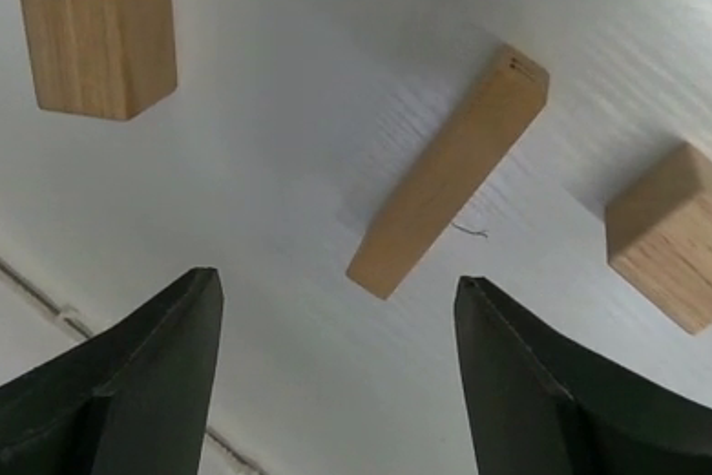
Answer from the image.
How long do you think the thin bar is? Answer in a sentence.
It's about 7.6 cm long.
Before the grasp: does the thin bar fit within a 4 cm grip aperture?
yep
